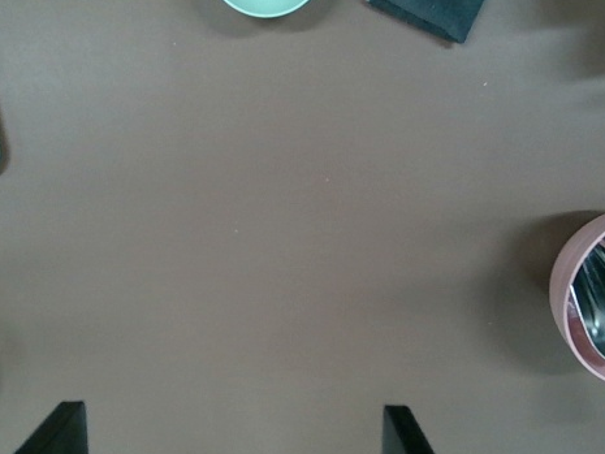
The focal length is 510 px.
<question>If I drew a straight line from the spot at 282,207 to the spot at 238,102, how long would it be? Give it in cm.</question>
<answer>approx. 12.4 centimetres</answer>
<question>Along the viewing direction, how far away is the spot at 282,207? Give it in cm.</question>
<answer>approx. 56.6 centimetres</answer>
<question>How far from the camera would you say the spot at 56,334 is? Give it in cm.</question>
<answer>approx. 58.9 centimetres</answer>
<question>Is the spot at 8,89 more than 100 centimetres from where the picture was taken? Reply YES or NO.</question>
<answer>NO</answer>
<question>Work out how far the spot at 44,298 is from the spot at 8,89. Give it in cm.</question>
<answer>approx. 24.1 centimetres</answer>
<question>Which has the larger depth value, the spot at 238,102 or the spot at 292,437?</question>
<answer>the spot at 292,437</answer>
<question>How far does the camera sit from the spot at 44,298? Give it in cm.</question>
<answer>approx. 57.8 centimetres</answer>
